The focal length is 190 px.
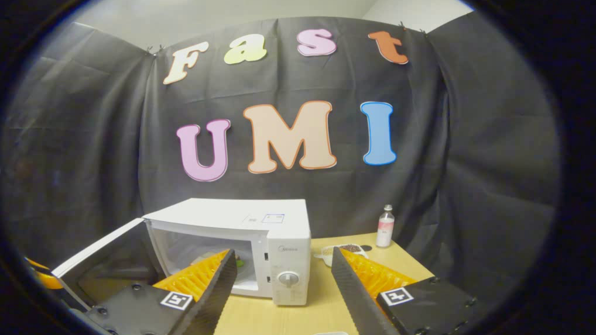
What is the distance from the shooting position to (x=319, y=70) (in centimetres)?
73.1

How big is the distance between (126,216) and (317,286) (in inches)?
38.24

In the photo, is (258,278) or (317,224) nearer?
(258,278)

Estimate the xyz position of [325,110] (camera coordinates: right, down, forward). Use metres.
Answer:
(0.117, -0.270, 0.747)

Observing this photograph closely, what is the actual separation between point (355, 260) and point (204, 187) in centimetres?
78.1

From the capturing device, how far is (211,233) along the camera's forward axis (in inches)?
13.68

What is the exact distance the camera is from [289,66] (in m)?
0.730

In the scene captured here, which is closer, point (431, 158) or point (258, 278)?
point (258, 278)

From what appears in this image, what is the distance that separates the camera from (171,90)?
0.727 meters

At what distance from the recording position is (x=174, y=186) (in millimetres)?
752

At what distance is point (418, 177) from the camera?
764 millimetres

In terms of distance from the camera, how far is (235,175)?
0.758 m

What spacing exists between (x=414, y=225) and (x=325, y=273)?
582 mm

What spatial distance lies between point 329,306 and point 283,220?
307 millimetres

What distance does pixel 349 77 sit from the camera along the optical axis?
731 mm

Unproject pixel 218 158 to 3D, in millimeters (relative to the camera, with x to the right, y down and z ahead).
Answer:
(-330, -46, 730)
